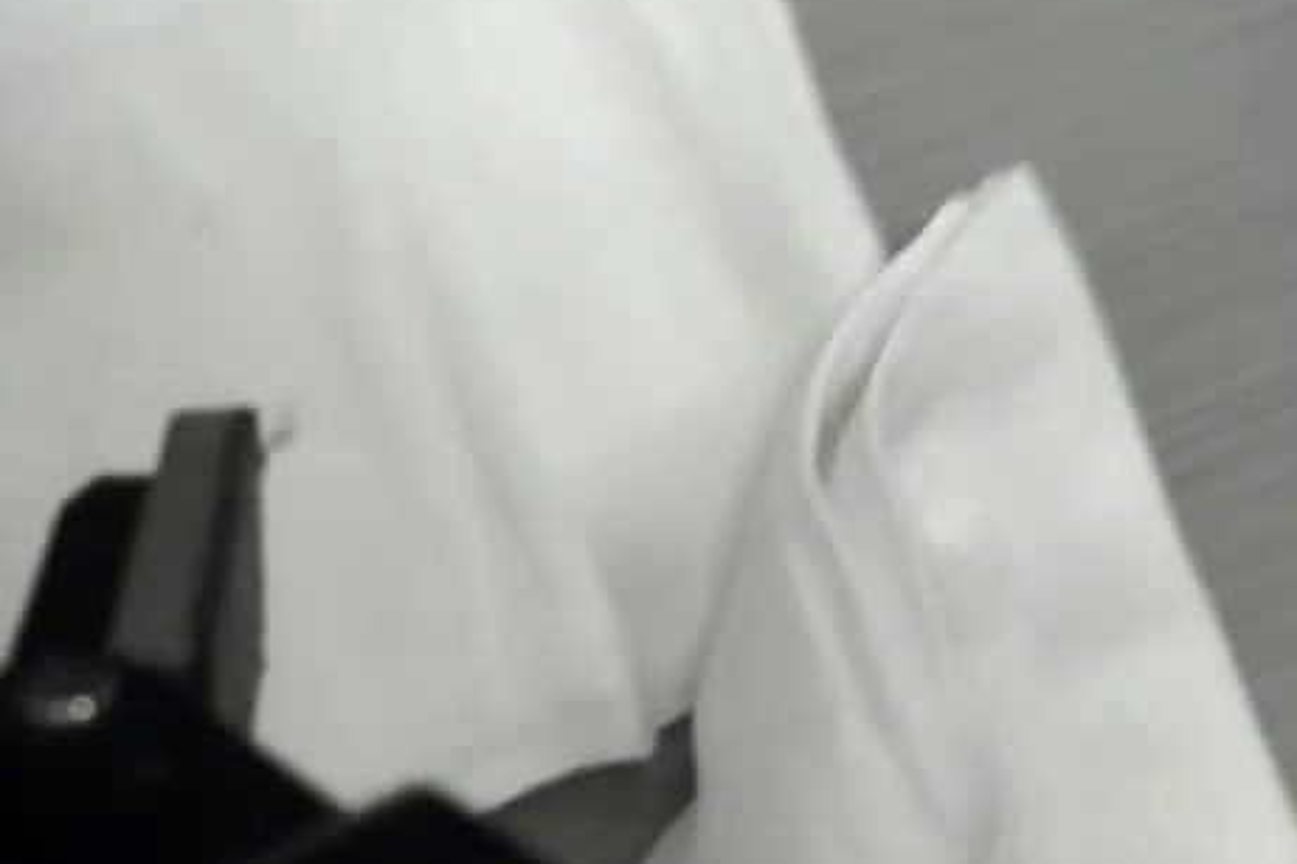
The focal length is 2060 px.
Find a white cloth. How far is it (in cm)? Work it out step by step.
Position in the image: (972, 724)
Edges: (697, 736), (1181, 546)
Apparent span = sqrt((1181 - 697)**2 + (736 - 546)**2) = 520 px
Actual span ~ 8.8 cm
Depth = focal length * actual span / apparent span = 2060 * 8.8 / 520 = 34.9 cm
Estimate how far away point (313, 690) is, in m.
0.314
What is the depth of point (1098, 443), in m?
0.337
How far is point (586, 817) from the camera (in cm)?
33.4
